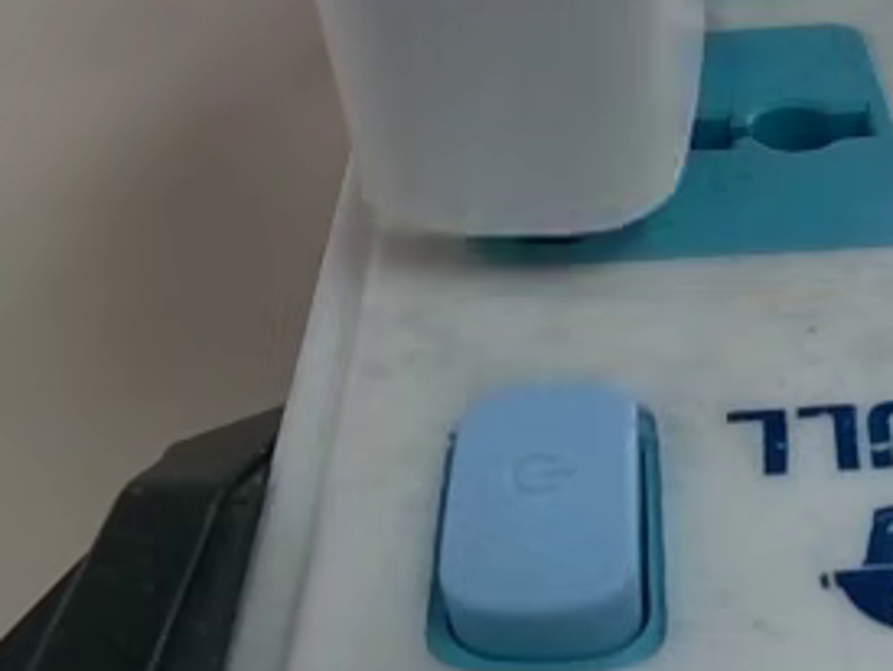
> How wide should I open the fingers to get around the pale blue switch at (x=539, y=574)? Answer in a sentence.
I'd estimate 1.1cm.
